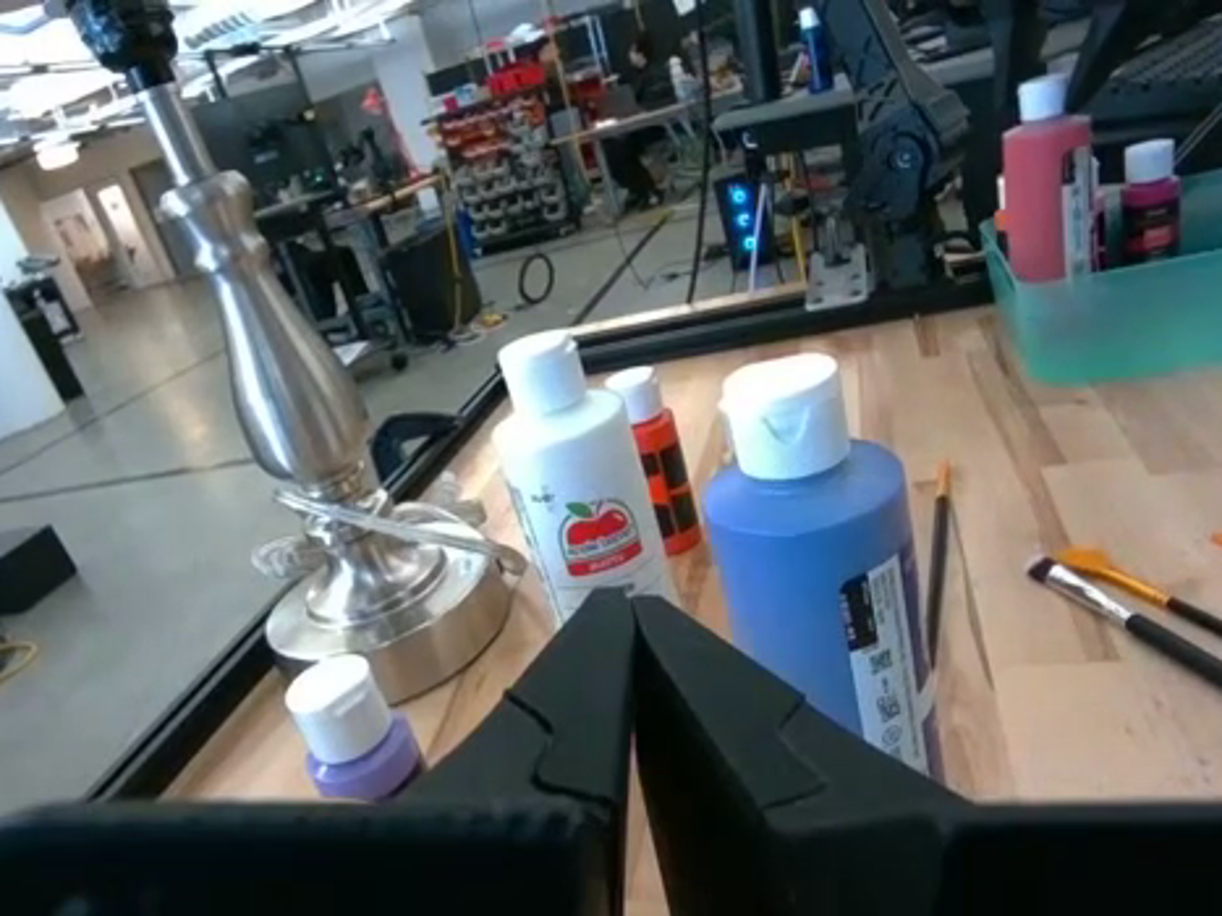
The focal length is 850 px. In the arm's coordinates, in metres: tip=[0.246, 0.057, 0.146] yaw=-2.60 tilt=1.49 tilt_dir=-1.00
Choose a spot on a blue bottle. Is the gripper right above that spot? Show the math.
Blue bottle: at (820, 577)
Where the gripper would land: below the picture
Error right in the picture ~ 0.039 m
Error up in the picture ~ 0.088 m
Picture right, in the arm's axes = (cos(yaw), sin(yaw)) = (cos(-2.60), sin(-2.60)) = (-0.857, -0.516)
Picture up, in the arm's axes = (-sin(yaw), cos(yaw)) = (0.516, -0.857)
Move = error right * picture right + error up * picture up = 0.039 * (-0.857, -0.516) + 0.088 * (0.516, -0.857) = (0.012, -0.096) m
New position = tip + move = (0.246, 0.057) + (0.012, -0.096) = (0.258, -0.039) m
Length of the move = sqrt(0.012**2 + (-0.096)**2) = 0.097 m
Lined up (within 0.02 m)? 0.097 >= 0.02, so no
